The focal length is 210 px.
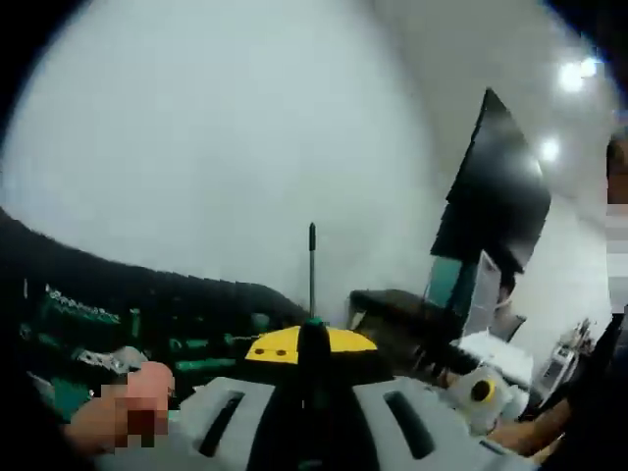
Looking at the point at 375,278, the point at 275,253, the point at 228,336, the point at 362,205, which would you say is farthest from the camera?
the point at 375,278

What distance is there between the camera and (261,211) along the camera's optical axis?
2.165 feet

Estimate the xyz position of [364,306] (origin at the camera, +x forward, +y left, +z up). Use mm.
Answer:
(1231, -289, -445)

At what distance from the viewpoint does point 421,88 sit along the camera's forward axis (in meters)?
1.146

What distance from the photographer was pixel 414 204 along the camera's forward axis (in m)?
1.559

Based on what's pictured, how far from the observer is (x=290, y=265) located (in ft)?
2.705

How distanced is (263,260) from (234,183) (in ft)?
0.968

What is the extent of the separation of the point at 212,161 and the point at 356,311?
3.862 feet

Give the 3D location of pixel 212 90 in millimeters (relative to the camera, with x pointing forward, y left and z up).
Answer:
(409, 289, 394)

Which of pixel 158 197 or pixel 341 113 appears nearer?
pixel 158 197

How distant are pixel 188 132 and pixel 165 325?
45.3cm

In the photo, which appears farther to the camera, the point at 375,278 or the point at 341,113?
the point at 375,278

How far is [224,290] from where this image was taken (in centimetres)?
51.6

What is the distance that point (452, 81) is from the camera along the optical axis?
929 millimetres

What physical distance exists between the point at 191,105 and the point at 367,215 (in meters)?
0.966

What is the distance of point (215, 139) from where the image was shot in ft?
1.560

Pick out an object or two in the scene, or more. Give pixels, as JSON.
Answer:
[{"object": "dark monitor", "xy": [496, 211]}, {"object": "screwdriver", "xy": [312, 285]}, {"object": "cluttered desk", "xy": [491, 343]}, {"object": "toolbox", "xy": [88, 314]}]

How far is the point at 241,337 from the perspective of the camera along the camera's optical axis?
311 millimetres
